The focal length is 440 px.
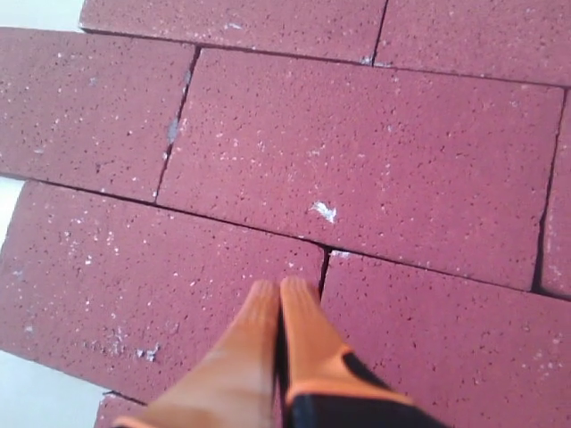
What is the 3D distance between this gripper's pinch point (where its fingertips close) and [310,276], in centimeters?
15.1

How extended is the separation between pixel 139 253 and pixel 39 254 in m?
0.080

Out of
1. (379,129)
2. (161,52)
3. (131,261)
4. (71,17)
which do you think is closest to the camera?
(379,129)

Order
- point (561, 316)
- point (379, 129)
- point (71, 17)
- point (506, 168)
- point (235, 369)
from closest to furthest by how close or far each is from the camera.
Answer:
point (235, 369)
point (561, 316)
point (506, 168)
point (379, 129)
point (71, 17)

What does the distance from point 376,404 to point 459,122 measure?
0.764 ft

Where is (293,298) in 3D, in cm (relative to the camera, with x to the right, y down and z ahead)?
(0.2, 2.4, 10.3)

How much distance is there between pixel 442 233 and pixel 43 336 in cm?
27.2

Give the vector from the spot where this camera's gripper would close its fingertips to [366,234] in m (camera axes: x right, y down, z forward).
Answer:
(0.050, -0.008, 0.147)

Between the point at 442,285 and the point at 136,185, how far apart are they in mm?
211

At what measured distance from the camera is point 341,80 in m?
0.290

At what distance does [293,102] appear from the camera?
0.296 m

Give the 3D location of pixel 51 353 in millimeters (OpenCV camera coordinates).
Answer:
(-158, 107, 300)

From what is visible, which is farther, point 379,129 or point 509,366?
point 379,129

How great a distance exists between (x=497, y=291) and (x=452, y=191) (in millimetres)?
60

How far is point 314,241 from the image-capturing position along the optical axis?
10.83 inches

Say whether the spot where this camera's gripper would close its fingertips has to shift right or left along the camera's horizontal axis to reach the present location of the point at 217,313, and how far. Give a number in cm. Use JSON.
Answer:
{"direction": "left", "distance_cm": 4.2}

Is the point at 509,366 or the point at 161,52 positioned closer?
the point at 509,366

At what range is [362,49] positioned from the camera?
0.289 metres

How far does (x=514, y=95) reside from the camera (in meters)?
0.261

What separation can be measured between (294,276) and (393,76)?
0.465 feet

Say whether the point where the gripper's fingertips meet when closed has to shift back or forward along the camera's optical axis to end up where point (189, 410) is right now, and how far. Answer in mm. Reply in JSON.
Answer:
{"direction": "back", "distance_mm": 59}

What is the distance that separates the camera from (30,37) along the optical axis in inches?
14.47

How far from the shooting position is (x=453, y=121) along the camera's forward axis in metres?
0.267

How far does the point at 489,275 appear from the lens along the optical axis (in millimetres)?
246

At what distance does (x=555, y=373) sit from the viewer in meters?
0.228

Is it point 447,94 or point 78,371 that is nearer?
point 447,94

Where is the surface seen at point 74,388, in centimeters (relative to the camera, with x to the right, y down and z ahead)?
(-16.3, 14.9, 34.4)
